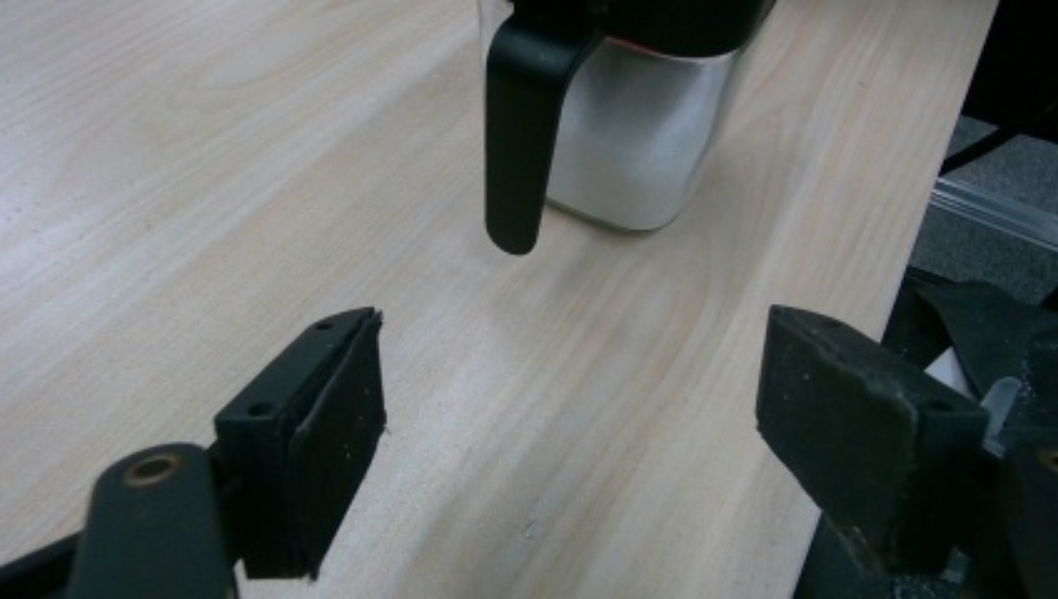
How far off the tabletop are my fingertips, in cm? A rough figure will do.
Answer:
about 4 cm
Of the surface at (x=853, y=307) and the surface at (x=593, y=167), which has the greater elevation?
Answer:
the surface at (x=593, y=167)
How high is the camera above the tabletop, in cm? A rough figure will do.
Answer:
about 14 cm
